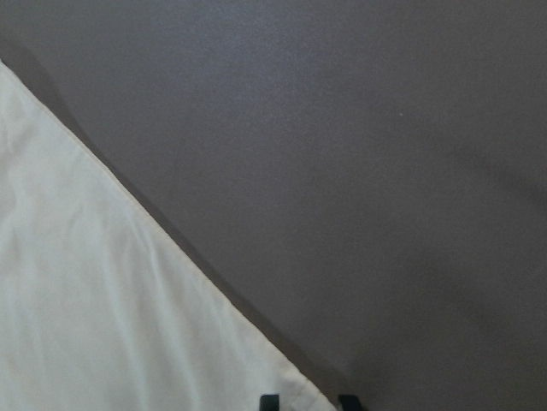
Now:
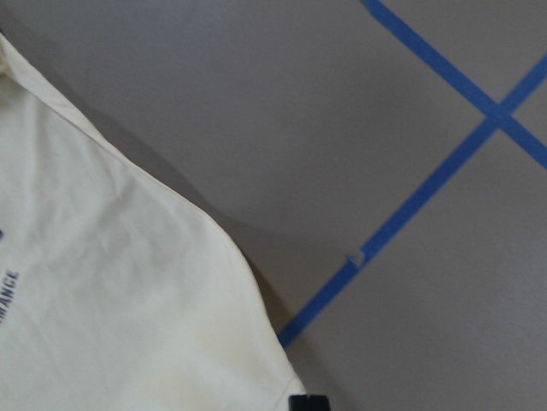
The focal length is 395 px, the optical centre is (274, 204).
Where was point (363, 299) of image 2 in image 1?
out of view
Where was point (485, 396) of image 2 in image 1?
out of view
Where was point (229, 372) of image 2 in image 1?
out of view
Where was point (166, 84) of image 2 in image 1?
[291, 157]
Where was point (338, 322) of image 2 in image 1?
out of view
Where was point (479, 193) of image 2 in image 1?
out of view
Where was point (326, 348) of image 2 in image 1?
out of view
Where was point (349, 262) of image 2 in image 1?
out of view
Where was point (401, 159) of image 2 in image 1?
out of view
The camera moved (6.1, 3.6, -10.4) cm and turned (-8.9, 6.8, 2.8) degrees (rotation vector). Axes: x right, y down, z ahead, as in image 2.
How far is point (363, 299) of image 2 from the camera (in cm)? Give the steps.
Same point in image 1: out of view, so can't triangulate
Depth ≈ 25.6 cm
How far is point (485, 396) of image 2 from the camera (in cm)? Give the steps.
Same point in image 1: out of view, so can't triangulate
Depth ≈ 24.5 cm
